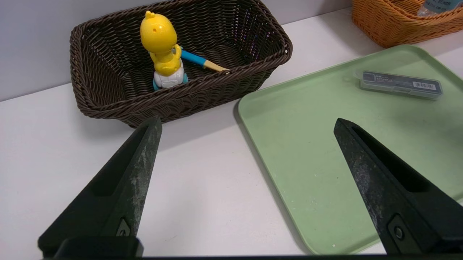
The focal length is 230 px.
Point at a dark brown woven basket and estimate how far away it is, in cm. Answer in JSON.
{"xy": [181, 104], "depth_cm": 34.6}
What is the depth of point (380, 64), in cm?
43.5
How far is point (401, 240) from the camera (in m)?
0.075
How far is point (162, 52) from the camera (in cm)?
34.6
